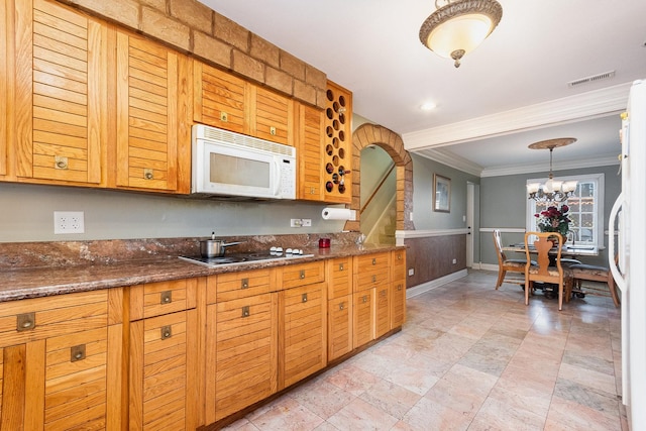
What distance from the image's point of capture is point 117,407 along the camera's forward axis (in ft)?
4.09

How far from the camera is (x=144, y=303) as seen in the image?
132 centimetres

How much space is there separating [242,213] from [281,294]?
824mm

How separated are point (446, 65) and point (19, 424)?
325 centimetres

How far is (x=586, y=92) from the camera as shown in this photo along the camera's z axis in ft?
9.48

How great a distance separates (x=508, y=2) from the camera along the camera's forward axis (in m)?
1.74

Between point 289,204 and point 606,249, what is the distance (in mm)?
6385

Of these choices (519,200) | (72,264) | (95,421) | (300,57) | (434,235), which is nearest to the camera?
(95,421)

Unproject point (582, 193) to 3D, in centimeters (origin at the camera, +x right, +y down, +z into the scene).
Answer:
(525, -45, 586)

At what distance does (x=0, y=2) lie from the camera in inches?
48.3

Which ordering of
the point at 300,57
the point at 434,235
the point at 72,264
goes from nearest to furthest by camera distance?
1. the point at 72,264
2. the point at 300,57
3. the point at 434,235

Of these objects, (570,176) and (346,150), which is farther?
(570,176)

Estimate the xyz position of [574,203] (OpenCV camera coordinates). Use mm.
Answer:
(5165, -248, 5945)

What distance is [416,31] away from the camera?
6.64 feet

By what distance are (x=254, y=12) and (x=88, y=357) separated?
207 centimetres

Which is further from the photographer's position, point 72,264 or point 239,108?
point 239,108

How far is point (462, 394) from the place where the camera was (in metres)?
1.95

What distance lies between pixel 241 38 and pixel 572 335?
13.3 ft

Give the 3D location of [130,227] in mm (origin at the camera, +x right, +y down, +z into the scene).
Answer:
(-1191, 75, 1795)

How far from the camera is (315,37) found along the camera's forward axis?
212 centimetres

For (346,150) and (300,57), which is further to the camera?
(346,150)

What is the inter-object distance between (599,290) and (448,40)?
557cm

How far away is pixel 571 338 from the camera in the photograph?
2.86 m
